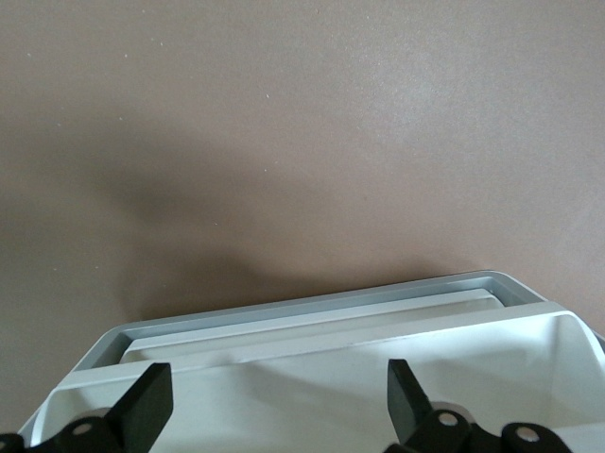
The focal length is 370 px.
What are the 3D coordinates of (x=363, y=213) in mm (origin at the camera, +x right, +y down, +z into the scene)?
(39, -11, 245)

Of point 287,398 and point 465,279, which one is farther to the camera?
point 465,279

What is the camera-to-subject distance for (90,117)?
0.222 meters

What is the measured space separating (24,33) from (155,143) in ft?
0.297

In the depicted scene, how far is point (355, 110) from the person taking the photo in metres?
0.225

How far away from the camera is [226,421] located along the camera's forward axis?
17.2cm

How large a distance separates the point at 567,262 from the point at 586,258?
1.4 cm

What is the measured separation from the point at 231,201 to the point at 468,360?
16.4 cm

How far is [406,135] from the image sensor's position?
230 millimetres

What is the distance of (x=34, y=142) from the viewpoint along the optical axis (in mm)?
226

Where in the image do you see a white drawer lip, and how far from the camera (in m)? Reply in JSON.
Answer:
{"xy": [312, 373], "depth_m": 0.168}

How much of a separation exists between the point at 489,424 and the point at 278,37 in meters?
0.235

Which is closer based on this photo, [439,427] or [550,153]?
[439,427]

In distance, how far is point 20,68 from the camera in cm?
21.3

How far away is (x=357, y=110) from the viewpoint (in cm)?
22.5

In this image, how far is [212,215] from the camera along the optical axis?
0.796 feet

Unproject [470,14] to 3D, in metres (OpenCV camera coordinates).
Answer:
(0.095, -0.125, 0.210)
